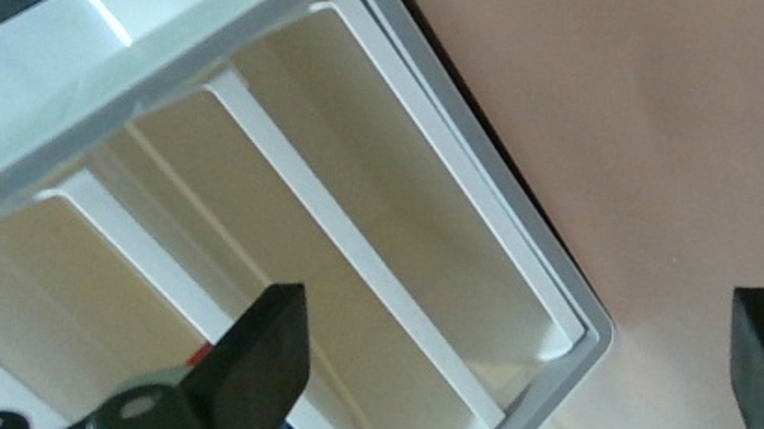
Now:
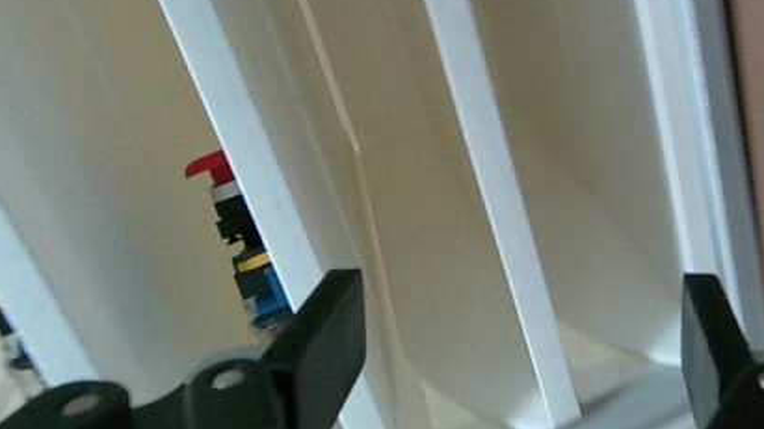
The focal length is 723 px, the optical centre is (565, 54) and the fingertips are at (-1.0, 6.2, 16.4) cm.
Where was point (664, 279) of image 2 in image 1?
[534, 304]
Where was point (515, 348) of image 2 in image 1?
[448, 394]
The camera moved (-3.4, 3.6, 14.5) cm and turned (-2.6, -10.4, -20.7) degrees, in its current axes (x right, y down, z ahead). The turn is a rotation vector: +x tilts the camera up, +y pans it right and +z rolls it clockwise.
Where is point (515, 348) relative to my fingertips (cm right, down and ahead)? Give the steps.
In image 1: (448, 394)
Lens distortion: small
Without the rotation = (448, 394) rotated by (2.6, 10.4, 20.7) degrees = (477, 310)
Disparity in x = 477 - 515 = -38 px
Pixels from centre = 477 - 565 = -88 px
Depth = (focal length * move right - pixels from centre * move ahead) / disparity = (723 * (-3.4) - (-88) * 14.5) / (-38) = (-2458.2 - (-1276)) / (-38) = -1182.2 / (-38) = 31.1 cm
Right of the camera = (x - centre x) * depth / focal length = (515 - 565) * 31.1 / 723 = -2.2 cm
Down from the camera = (y - centre y) * depth / focal length = (348 - 54) * 31.1 / 723 = 12.6 cm
Offset = (right, down, depth) - fingertips = (-2.2, 12.6, 31.1) - (-1.0, 6.2, 16.4) = (-1.2, 6.4, 14.7) cm
Between the fingers? no
